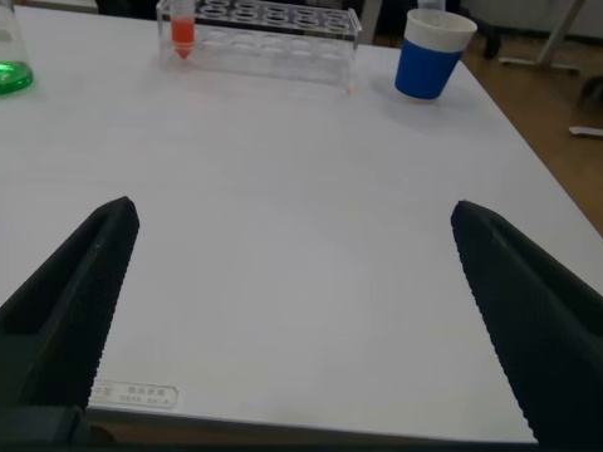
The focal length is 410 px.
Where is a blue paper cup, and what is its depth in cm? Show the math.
Location: (439, 30)
Edges: (402, 49), (459, 60)
Size in pixels = √((459 - 402)² + (60 - 49)²) = 58 px
Actual size ≈ 6.5 cm
Depth = focal length × actual size / size in pixels = 410 × 6.5 / 58 = 45.9 cm
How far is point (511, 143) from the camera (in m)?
0.46
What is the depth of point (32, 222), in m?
0.30
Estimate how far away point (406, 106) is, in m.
0.49
